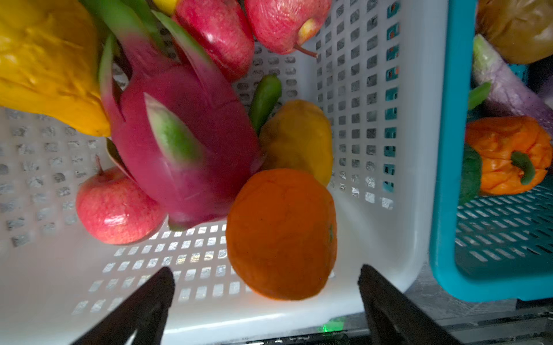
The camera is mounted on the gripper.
[request] Looking at the picture, would you say the white basket at pixel x=373, y=209 is left or right of the dragon fruit at pixel x=185, y=143? Answer in JSON.
[reply] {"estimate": "right"}
[request] Suppose the dragon fruit at pixel x=185, y=143 doesn't move. Would the white basket at pixel x=373, y=209 have to travel farther from the camera or closer to the camera to reach it? Answer in JSON.
[reply] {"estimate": "closer"}
[request] in the picture, is the dragon fruit at pixel x=185, y=143 down or up relative to the white basket at pixel x=373, y=209? Answer in JSON.
[reply] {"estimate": "up"}
